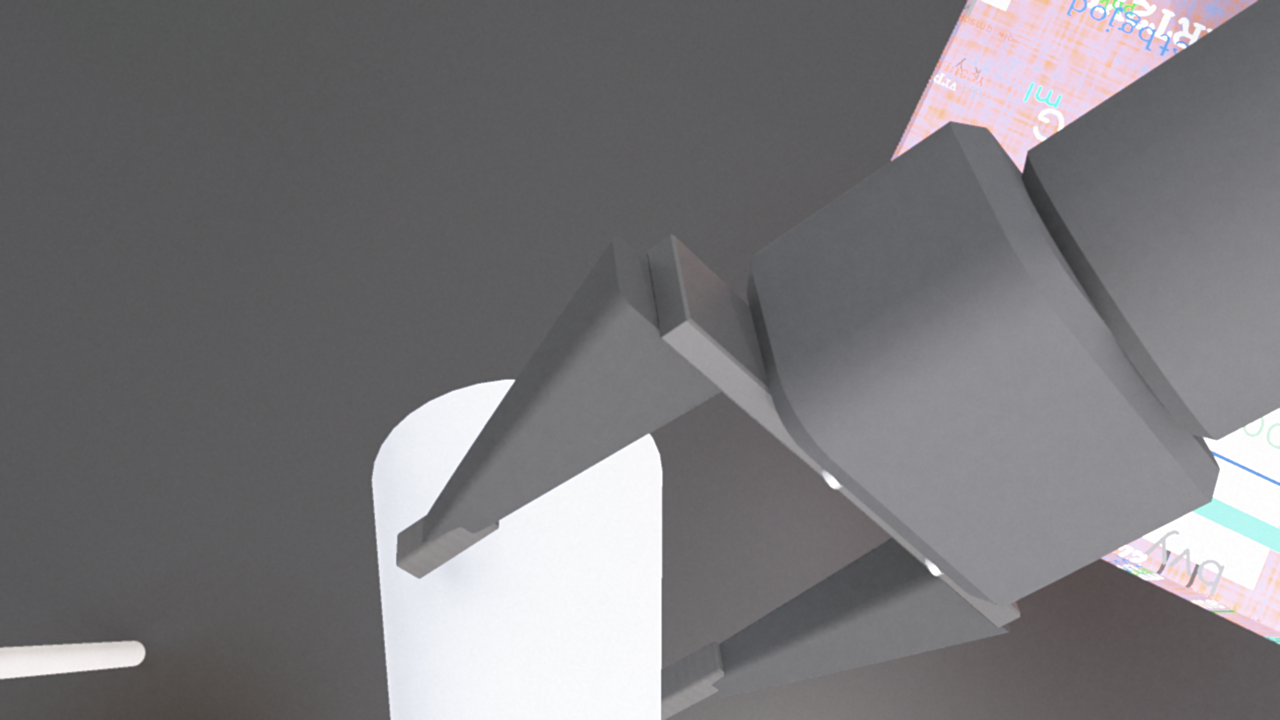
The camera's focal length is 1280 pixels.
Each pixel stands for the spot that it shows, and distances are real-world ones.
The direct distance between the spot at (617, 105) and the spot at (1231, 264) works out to one hundred forty-six centimetres.
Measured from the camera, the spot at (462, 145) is one hundred sixty centimetres away.
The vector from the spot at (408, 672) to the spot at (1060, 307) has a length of fourteen centimetres.
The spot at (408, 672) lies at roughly twenty-five centimetres from the camera.
